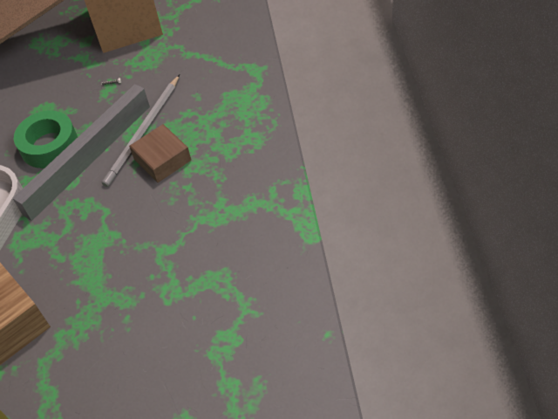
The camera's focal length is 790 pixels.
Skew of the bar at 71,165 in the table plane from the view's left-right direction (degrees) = 54
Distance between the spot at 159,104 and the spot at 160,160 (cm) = 8
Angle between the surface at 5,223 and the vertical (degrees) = 0
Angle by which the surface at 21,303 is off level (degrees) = 0
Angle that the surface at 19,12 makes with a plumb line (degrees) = 70
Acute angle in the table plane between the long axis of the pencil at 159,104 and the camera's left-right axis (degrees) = 67
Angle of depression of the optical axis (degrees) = 53
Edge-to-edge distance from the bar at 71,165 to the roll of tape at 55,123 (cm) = 1
